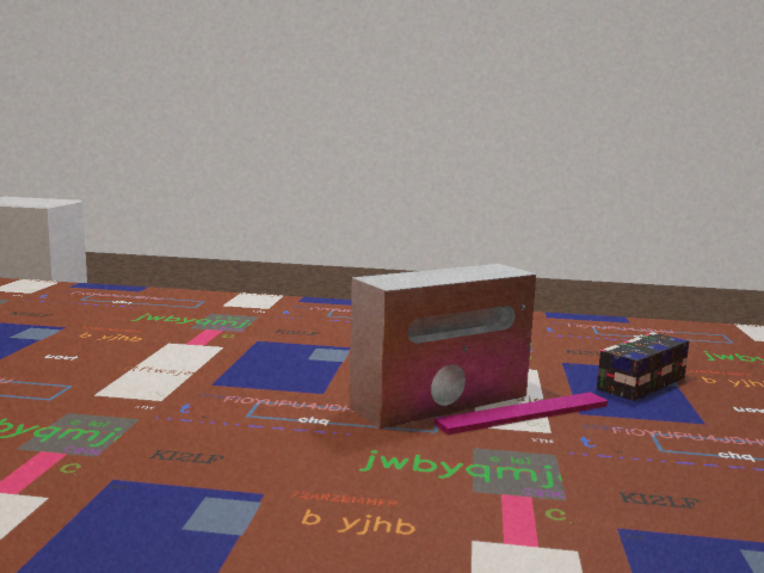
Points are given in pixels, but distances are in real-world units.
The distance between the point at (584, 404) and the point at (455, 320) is 6.5 inches.
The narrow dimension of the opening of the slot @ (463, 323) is 1.0 inches.
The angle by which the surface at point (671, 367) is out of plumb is 0°.
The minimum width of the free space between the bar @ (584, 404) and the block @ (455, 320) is 0.6 inches.
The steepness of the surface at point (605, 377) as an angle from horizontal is 90°.
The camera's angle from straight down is 77°.
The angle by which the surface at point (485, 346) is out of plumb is 0°.
